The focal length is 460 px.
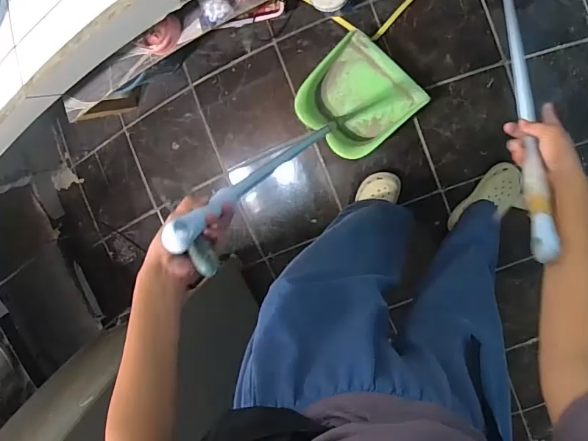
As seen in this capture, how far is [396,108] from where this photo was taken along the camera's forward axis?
1.175 metres

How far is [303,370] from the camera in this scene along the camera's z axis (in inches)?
19.54

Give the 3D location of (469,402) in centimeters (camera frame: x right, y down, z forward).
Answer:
(19.8, 21.7, 47.6)

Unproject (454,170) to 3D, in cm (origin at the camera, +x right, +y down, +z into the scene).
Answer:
(46.1, -14.8, 125.8)

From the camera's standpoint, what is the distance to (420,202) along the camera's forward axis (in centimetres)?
130.2

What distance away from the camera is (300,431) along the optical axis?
36.7cm

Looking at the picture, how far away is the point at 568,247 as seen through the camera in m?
0.416

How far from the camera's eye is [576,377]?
13.28 inches

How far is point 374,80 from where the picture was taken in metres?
1.164

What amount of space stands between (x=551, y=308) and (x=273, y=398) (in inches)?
12.50

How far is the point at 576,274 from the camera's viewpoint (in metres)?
0.394

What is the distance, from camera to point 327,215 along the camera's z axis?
1368 millimetres

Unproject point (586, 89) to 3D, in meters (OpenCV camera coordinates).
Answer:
(0.817, -0.405, 1.078)
